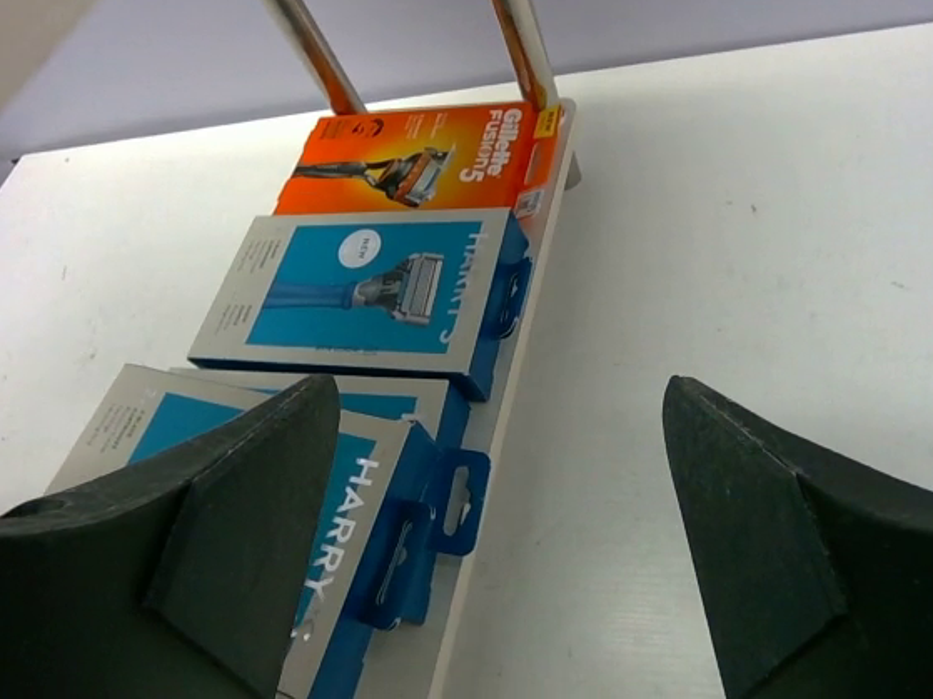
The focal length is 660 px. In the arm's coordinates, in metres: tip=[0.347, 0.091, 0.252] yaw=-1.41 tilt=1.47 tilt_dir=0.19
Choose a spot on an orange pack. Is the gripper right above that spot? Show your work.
Orange pack: pixel (431, 157)
Going straight down, the gripper lands at: (638, 588)
Offset right in the image ≈ -0.098 m
Offset up in the image ≈ 0.263 m
Image right, in the arm's axes = (cos(yaw), sin(yaw)) = (cos(-1.41), sin(-1.41)) = (0.160, -0.987)
Image up, in the arm's axes = (-sin(yaw), cos(yaw)) = (0.987, 0.160)
Move = offset right × image right + offset up × image up = -0.098 × (0.160, -0.987) + 0.263 × (0.987, 0.160) = (0.244, 0.139) m
New position = tip + move = (0.347, 0.091) + (0.244, 0.139) = (0.591, 0.230) m
Distance to move = √(0.244² + 0.139²) = 0.281 m
Lined up (within 0.02 m)? 0.281 ≥ 0.02, so no
